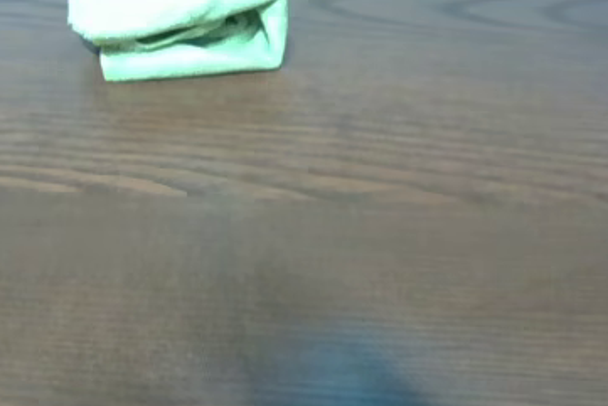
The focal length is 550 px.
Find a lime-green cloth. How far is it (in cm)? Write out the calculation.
Pixel: (181, 14)
Endpoints: (69, 16), (287, 13)
Apparent size = √((287 - 69)² + (16 - 13)²) = 218 px
True size ≈ 14.5 cm
Distance from the camera = focal length × true size / apparent size = 550 × 14.5 / 218 = 36.6 cm
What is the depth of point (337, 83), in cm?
39.4
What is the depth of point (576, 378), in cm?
24.2
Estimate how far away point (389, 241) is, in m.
0.294
